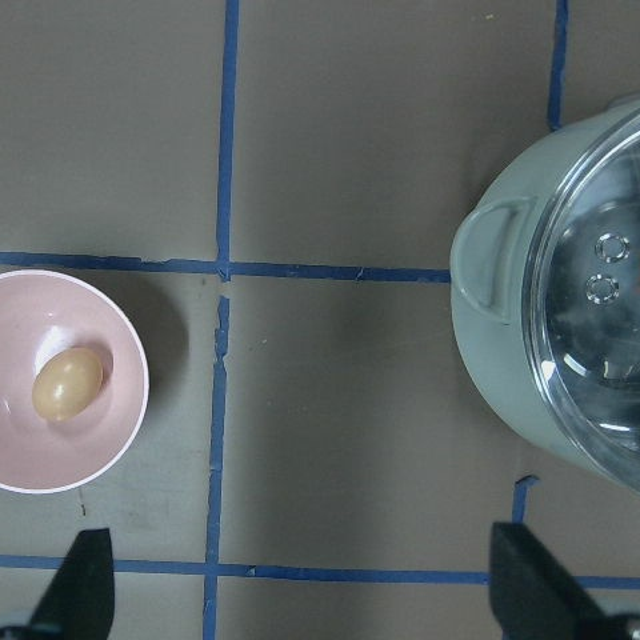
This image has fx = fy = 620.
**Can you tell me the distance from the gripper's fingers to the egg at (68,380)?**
From the fingertips, the distance to the egg at (68,380) comes to 312 mm.

